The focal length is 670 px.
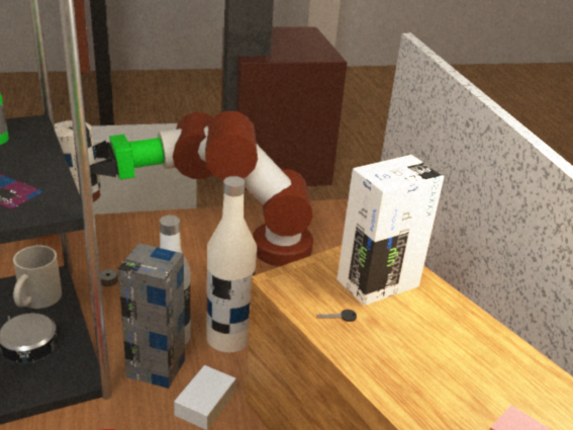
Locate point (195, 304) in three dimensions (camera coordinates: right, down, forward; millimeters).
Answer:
(-163, 159, 1203)

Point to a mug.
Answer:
[36,281]

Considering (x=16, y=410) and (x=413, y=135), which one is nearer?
(x=16, y=410)

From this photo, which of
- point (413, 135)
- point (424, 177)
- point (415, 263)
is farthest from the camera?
point (413, 135)

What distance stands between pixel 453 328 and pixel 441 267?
1.438 ft

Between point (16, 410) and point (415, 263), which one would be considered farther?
point (16, 410)

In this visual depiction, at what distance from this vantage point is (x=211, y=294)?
105.8 cm

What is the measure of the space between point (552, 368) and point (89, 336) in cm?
69.8

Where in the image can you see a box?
(153, 314)

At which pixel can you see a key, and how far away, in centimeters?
(343,315), 84.7 centimeters

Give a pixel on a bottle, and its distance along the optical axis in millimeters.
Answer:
[229, 273], 1020 millimeters

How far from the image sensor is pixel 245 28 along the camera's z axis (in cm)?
280.9

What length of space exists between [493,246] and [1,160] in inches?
29.86

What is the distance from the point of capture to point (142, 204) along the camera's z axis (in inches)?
96.12

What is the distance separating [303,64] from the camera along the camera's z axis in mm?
2866

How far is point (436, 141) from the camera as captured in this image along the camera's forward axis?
126.3cm

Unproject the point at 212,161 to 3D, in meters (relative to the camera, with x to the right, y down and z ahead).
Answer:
(-0.130, -0.094, 1.187)

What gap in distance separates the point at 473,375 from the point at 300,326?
8.28 inches

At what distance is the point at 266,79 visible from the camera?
2.86 m

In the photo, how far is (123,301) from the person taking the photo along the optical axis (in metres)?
0.96

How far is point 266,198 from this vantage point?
125.8 cm
